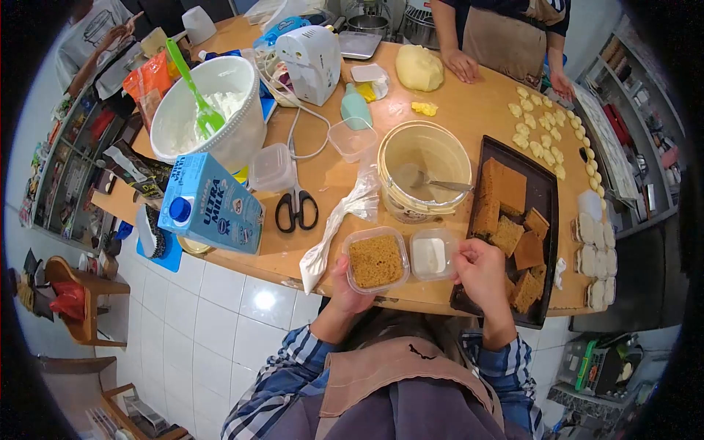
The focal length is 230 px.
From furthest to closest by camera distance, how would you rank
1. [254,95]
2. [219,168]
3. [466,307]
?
[466,307] → [254,95] → [219,168]

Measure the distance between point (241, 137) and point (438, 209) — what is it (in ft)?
1.013

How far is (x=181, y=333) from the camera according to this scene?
3.115 ft

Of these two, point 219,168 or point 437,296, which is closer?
point 219,168

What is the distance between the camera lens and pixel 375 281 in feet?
0.909

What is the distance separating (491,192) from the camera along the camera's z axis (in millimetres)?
343

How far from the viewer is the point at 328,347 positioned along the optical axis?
319 millimetres

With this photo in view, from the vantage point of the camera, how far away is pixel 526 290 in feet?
1.006

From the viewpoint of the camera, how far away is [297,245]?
37.4 cm

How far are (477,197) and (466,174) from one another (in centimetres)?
10.6

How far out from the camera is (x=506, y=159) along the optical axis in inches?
15.44

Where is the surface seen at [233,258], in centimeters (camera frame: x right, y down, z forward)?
(-22.0, 6.8, 37.1)

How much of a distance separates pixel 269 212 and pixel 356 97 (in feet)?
1.020

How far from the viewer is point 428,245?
0.352m

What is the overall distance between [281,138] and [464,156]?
352mm

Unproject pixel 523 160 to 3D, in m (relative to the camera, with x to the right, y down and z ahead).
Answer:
(0.385, -0.139, 0.386)

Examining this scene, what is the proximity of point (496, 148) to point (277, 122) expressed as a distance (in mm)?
485

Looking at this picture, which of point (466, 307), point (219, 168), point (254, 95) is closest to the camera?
point (219, 168)

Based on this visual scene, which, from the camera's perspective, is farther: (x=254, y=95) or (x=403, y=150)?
(x=403, y=150)

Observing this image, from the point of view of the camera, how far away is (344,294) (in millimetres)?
282

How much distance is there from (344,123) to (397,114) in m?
0.120

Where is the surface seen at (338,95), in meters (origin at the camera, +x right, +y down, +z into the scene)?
(-0.032, -0.287, 0.458)
